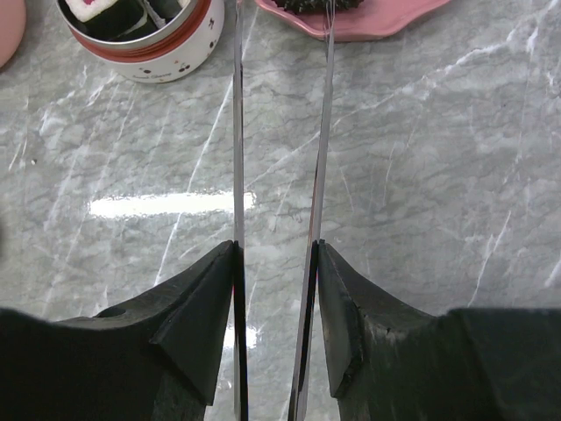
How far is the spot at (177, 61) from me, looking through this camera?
That's 10.1 inches.

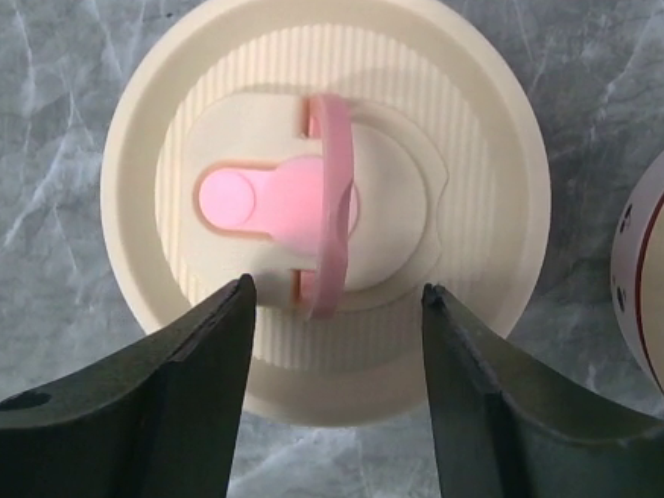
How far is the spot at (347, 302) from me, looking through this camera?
That's 6.1 inches.

